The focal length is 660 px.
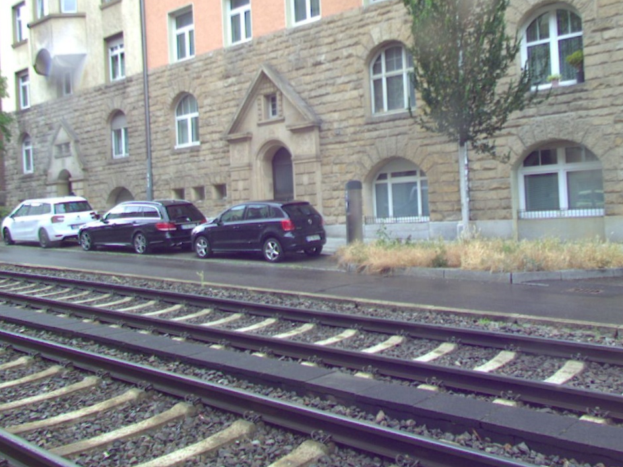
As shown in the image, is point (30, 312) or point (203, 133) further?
point (203, 133)

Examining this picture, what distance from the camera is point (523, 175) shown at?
16.6m

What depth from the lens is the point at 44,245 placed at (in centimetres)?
2226

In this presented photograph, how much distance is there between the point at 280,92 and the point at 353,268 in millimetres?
9035

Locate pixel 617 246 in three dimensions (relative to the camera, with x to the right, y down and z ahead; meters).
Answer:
(5.85, 0.23, 12.60)

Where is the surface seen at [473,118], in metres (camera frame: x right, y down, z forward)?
(3.11, -2.15, 12.52)

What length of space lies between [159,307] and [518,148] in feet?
32.9

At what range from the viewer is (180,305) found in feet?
33.3

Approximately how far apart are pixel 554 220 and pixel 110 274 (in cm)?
1044

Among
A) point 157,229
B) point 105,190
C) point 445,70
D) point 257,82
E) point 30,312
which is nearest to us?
point 30,312

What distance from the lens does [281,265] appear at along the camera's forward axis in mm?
15475

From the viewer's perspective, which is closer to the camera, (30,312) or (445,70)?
(30,312)

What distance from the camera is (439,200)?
17.7 metres

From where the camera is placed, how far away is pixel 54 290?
12.4m

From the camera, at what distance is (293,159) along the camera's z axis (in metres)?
20.7

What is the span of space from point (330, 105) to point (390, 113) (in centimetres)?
204

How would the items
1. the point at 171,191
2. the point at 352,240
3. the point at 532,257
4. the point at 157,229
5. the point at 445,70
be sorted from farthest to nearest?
the point at 171,191
the point at 157,229
the point at 352,240
the point at 445,70
the point at 532,257

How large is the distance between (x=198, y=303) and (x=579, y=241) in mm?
7681

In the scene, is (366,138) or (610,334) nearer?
(610,334)

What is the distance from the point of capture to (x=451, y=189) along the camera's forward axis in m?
17.4

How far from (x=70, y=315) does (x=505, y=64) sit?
30.9ft

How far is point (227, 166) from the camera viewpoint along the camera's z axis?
910 inches

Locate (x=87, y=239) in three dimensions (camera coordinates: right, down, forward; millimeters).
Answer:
(-7015, 157, 20668)
